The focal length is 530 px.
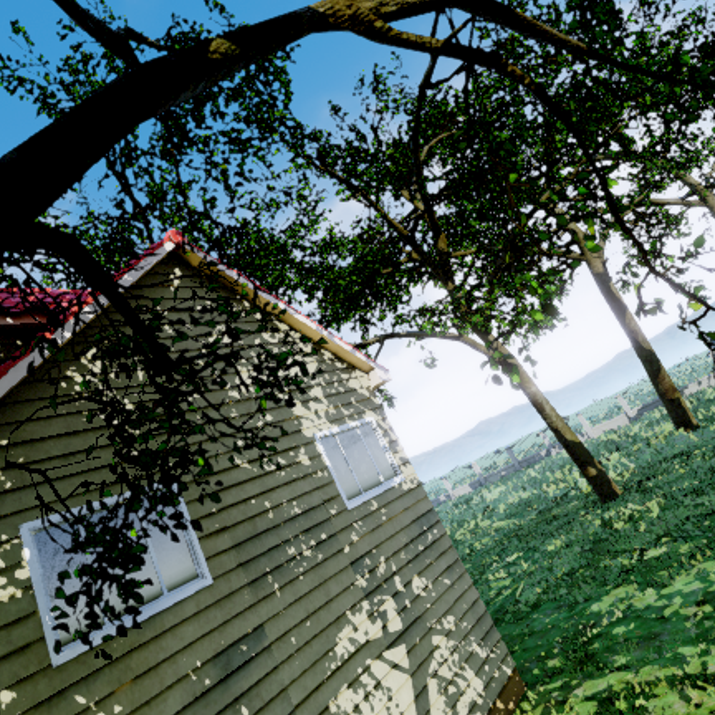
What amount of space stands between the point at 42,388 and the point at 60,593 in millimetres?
3309

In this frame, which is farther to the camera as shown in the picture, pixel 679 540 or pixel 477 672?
pixel 679 540

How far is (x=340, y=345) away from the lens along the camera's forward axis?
1124 centimetres

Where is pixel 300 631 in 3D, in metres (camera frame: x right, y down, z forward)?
(-0.82, 3.63, 7.49)

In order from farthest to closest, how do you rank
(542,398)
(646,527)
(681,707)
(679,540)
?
(542,398)
(646,527)
(679,540)
(681,707)

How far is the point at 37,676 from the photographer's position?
506 centimetres

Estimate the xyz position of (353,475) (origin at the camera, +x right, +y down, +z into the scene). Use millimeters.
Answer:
(-136, 2099, 9966)

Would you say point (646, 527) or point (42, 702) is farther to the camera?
point (646, 527)

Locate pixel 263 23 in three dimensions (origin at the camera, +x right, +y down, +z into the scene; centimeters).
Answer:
(-45, -161, 236)

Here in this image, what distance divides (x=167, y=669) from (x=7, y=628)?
1.76 meters

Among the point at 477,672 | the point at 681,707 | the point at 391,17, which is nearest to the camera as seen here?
the point at 391,17

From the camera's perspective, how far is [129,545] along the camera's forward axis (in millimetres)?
4326

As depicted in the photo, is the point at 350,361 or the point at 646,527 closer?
the point at 350,361

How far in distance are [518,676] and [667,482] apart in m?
12.4

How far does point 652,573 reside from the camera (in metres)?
12.9

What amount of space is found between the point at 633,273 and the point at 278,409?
3215 centimetres

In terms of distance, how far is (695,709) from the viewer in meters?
7.87

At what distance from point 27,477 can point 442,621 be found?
7.19 m

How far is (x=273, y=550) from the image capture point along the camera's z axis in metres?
7.80

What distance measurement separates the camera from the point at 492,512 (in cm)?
3277

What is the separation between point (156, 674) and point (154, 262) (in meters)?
5.68

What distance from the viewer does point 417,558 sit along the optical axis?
33.1ft

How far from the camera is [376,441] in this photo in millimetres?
11064
